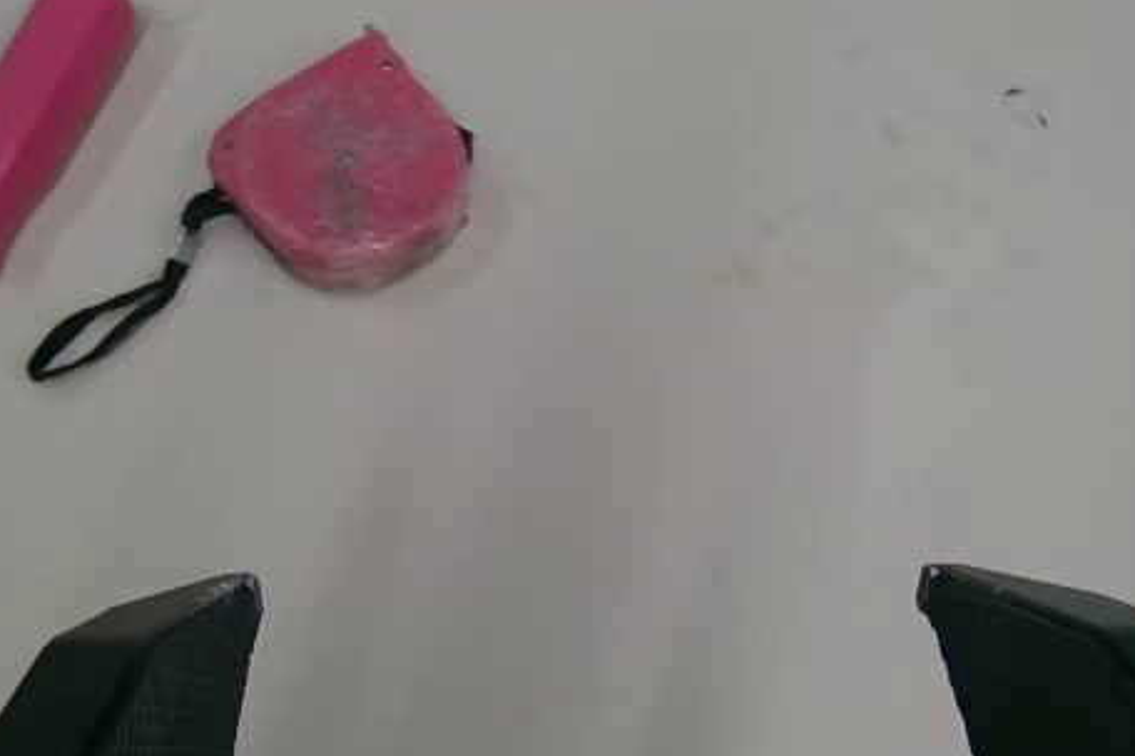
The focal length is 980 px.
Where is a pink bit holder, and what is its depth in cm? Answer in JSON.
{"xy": [347, 170], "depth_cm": 25.3}
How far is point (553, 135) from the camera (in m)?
0.28
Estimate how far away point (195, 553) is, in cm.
23.5
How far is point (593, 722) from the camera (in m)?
0.23
